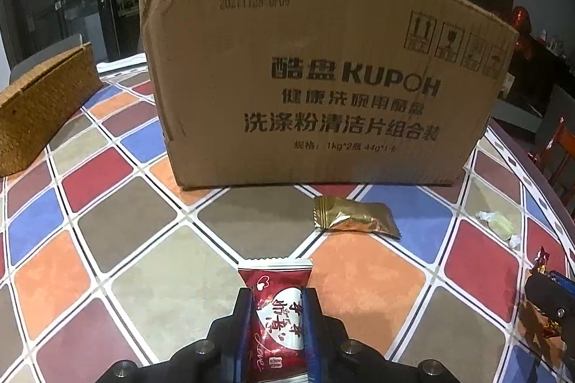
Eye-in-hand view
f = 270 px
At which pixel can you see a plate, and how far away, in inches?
I can't tell, because I don't see any plate.
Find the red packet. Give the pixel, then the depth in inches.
(278,325), 3.9 inches
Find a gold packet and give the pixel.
(353,217)
